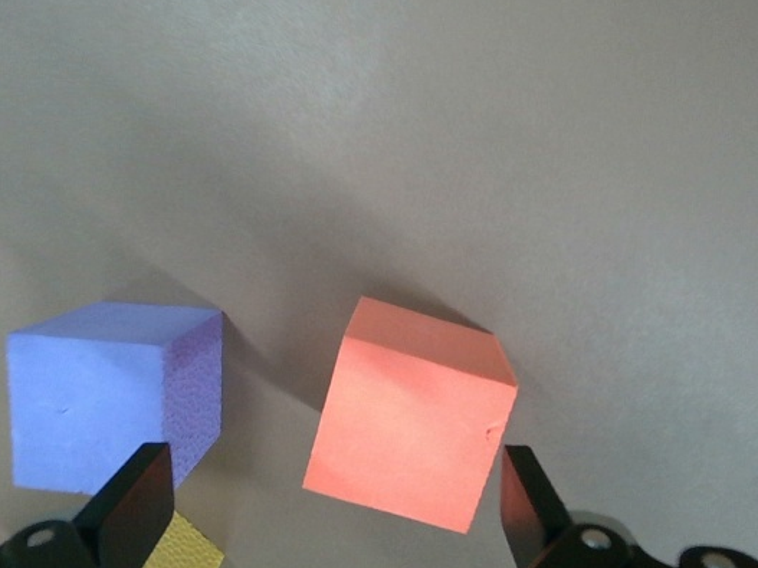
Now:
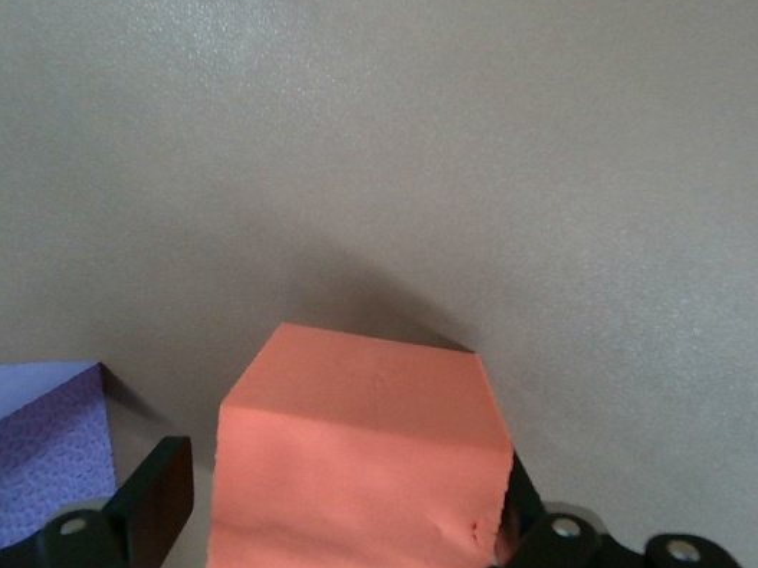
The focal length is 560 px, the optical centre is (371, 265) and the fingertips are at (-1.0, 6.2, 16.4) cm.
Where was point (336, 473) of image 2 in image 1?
[408, 385]
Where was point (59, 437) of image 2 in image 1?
[201, 356]
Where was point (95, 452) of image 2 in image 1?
[215, 372]
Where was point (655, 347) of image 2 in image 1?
[614, 341]
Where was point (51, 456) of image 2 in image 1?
[196, 367]
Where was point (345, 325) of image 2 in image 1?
[404, 304]
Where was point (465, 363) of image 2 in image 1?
[485, 337]
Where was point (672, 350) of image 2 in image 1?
[626, 344]
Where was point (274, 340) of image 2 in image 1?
[360, 304]
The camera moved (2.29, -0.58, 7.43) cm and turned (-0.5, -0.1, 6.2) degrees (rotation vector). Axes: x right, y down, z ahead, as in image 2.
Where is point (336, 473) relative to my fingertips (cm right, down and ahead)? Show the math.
In image 1: (408, 385)
Lens distortion: small
Without the rotation = (408, 385) rotated by (0.5, 0.1, -6.2) degrees = (421, 375)
Disparity in y = 375 - 473 = -98 px
Pixels from centre = 375 - 265 = 110 px
Depth = (focal length · move down - pixels from centre · move ahead) / disparity = (560 · (-0.58) - 110 · 7.43) / (-98) = (-324.8 - 817.3) / (-98) = -1142.1 / (-98) = 11.7 cm
Right of the camera = (x - centre x) · depth / focal length = (336 - 371) · 11.7 / 560 = -0.7 cm
Down from the camera = (y - centre y) · depth / focal length = (473 - 265) · 11.7 / 560 = 4.3 cm
Offset = (right, down, depth) - fingertips = (-0.7, 4.3, 11.7) - (-1.0, 6.2, 16.4) = (0.3, -1.9, -4.7) cm
Between the fingers? no
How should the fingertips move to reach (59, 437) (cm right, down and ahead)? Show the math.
In image 1: (201, 356)
Lens distortion: small
Without the rotation = (201, 356) rotated by (0.5, 0.1, -6.2) degrees = (213, 369)
Disparity in x = 213 - 59 = 154 px
Pixels from centre = 213 - 371 = -158 px
Depth = (focal length · move right - pixels from centre · move ahead) / disparity = (560 · 2.29 - (-158) · 7.43) / 154 = (1282.4 - (-1173.94)) / 154 = 2456.34 / 154 = 16.0 cm
Right of the camera ≈ -9.1 cm
Down from the camera ≈ 5.0 cm
Offset = (right, down, depth) - fingertips = (-9.1, 5.0, 16.0) - (-1.0, 6.2, 16.4) = (-8.1, -1.2, -0.4) cm
Between the fingers? no
